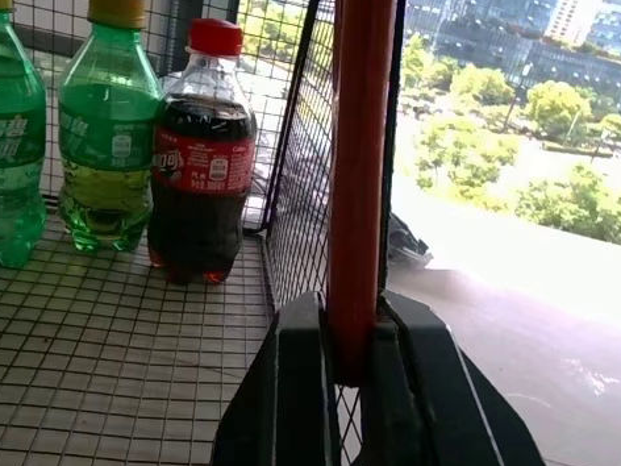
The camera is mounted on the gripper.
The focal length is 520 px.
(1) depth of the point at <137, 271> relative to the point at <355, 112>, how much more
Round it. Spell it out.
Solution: Twenty-six centimetres.
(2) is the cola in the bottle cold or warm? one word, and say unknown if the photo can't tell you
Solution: unknown
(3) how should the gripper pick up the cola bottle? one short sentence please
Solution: grip it gently around the middle and keep it upright so the soft plastic doesn't get crushed.
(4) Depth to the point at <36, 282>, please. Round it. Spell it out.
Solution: Thirty-one centimetres.
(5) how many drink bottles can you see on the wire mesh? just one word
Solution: three
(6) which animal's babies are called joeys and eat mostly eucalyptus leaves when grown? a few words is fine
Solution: the koala
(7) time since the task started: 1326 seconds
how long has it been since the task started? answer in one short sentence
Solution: it's been 1326 seconds since the task started.
